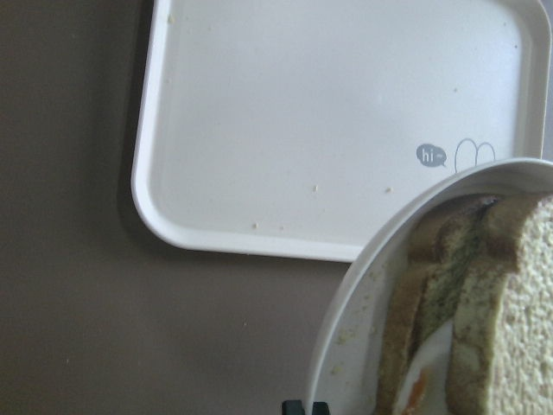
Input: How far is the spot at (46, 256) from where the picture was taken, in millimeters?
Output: Roughly 198 mm
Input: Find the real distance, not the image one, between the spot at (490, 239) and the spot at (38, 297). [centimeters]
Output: Roughly 20.6 cm
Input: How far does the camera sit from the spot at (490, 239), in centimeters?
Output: Roughly 15.5 cm
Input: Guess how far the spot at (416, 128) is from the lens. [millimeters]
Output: Roughly 288 mm
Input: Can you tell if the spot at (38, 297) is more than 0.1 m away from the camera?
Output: Yes
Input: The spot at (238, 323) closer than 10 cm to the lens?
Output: No
